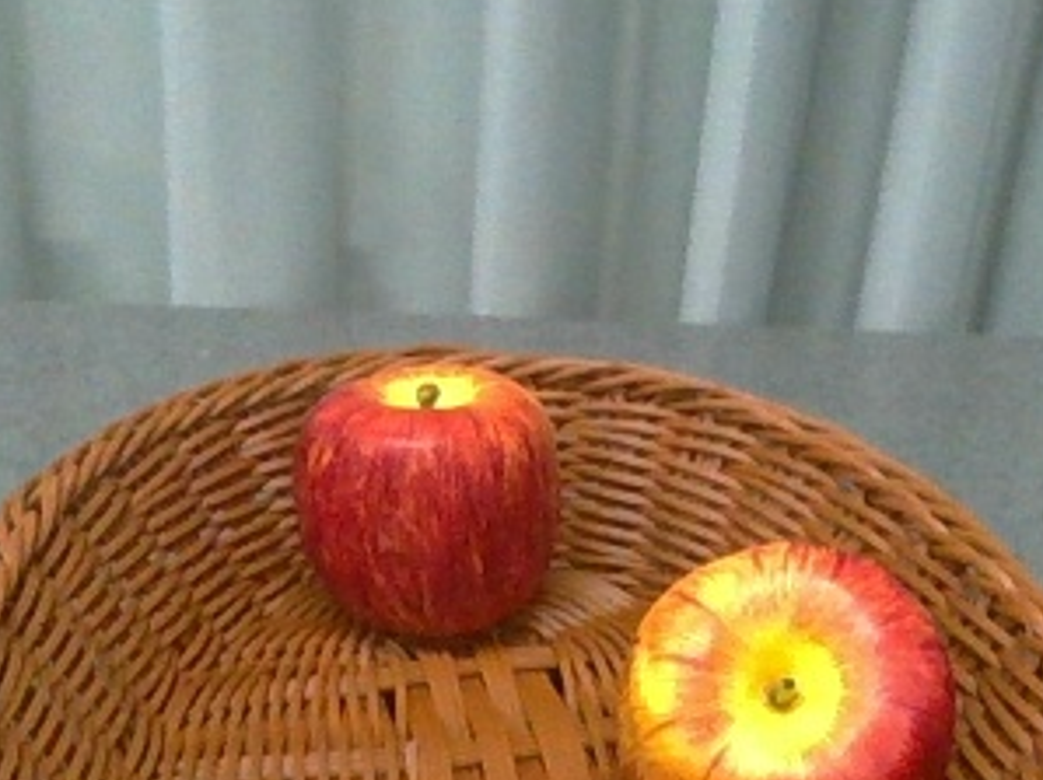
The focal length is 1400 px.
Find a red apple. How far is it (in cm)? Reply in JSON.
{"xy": [428, 459], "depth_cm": 33.8}
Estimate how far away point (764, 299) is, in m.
0.67
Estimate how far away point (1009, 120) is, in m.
0.62
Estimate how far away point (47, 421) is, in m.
0.54
